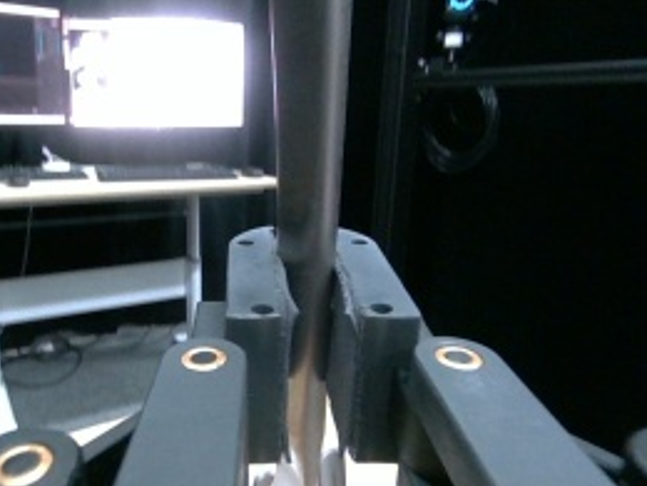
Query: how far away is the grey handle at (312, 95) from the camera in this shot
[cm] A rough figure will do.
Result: approx. 7 centimetres
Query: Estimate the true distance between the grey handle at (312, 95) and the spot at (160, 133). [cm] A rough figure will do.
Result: approx. 200 centimetres
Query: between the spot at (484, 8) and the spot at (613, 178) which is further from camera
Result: the spot at (484, 8)
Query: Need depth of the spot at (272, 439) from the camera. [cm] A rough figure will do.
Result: approx. 8 centimetres
